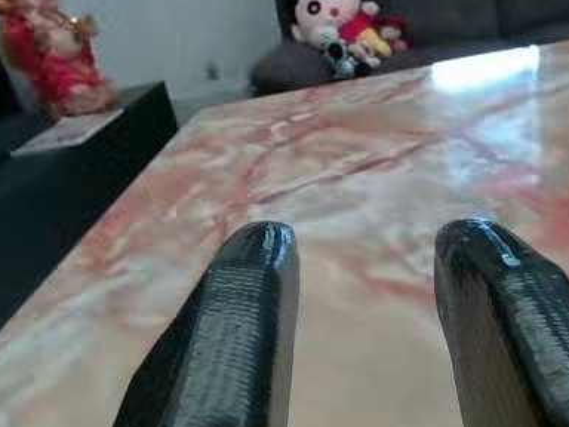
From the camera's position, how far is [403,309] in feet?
1.11

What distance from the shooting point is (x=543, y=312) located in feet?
0.22

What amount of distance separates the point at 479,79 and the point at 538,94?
4.35 inches

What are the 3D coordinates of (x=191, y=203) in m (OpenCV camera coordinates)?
(-0.084, -0.010, 0.563)

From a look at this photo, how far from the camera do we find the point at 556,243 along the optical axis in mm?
358

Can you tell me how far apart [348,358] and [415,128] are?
0.34 m

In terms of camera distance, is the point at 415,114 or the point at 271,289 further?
the point at 415,114

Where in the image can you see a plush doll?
(340, 17)

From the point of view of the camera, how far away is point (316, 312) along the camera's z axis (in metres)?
0.36

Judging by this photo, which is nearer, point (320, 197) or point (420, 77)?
point (320, 197)

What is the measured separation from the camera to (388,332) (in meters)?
0.32

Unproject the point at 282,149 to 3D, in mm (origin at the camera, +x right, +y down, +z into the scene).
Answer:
(-1, -70, 644)

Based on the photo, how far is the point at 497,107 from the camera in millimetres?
597

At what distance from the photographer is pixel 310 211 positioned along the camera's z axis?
48.5cm

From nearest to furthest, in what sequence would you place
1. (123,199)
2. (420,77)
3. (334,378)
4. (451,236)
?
(451,236), (334,378), (123,199), (420,77)

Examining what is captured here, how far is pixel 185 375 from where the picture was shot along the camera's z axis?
6.1 cm

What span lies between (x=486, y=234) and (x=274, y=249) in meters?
0.03

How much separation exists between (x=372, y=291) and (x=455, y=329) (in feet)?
0.89
